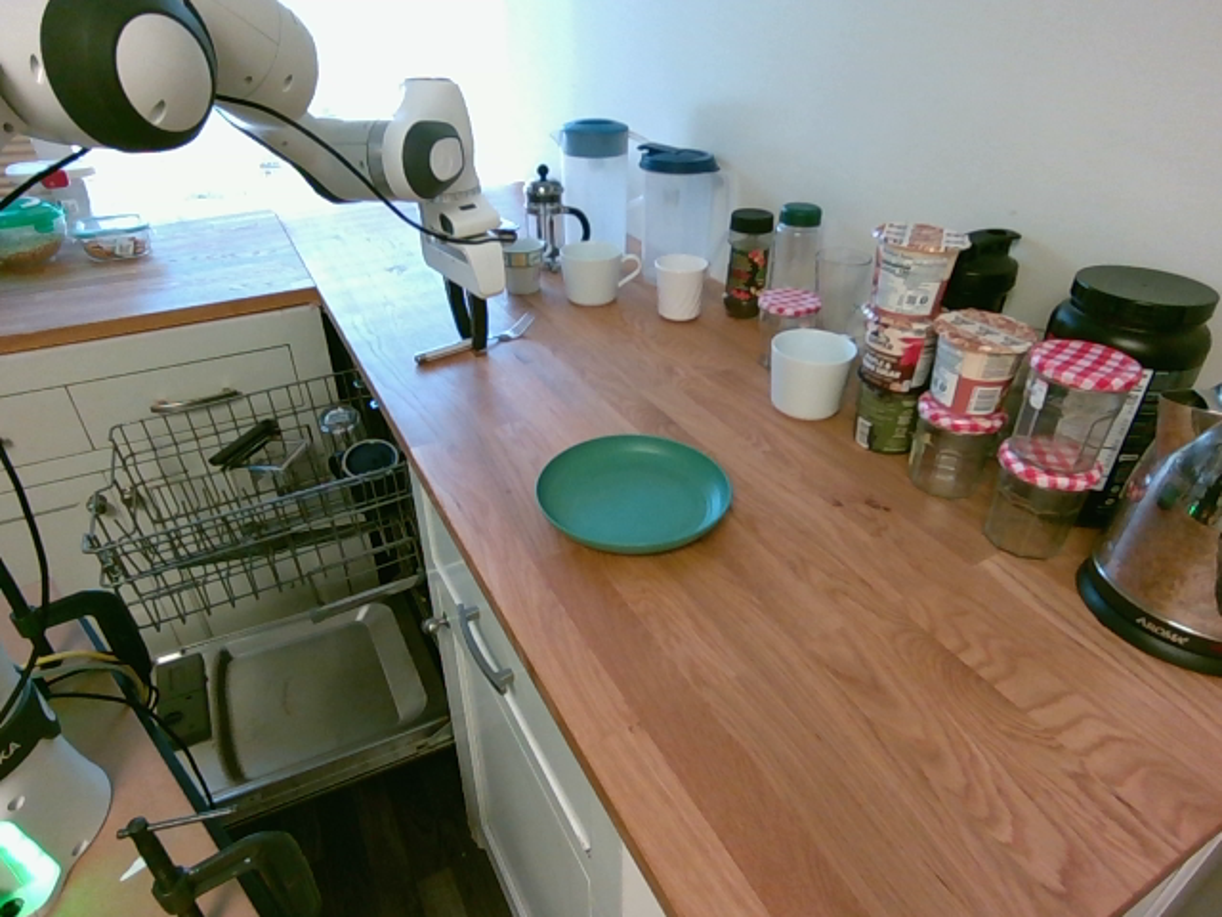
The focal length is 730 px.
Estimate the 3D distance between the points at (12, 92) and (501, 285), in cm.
54.2
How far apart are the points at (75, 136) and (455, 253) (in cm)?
51.4
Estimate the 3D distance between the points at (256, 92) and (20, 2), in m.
0.184
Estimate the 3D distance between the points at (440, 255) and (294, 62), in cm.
40.8
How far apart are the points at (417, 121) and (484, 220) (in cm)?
13.7
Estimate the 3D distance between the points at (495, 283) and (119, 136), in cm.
50.2
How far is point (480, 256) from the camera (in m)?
0.926
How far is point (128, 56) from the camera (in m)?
0.450
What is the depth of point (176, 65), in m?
0.472
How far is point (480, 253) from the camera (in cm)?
92.5
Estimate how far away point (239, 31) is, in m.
0.571
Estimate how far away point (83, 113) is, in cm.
45.9
